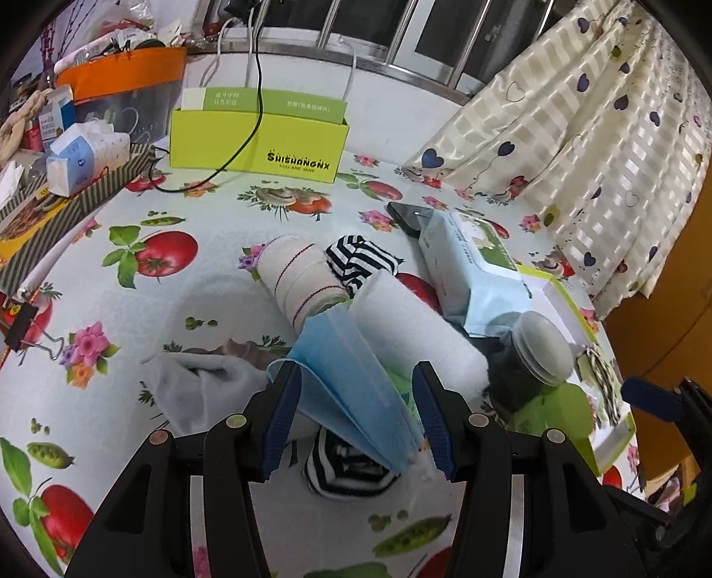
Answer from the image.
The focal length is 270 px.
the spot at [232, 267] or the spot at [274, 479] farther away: the spot at [232, 267]
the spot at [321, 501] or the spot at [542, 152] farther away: the spot at [542, 152]
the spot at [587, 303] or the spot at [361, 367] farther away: the spot at [587, 303]
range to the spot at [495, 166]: 19.6 in
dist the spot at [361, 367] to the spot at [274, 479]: 3.4 in
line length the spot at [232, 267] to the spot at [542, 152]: 25.3 in
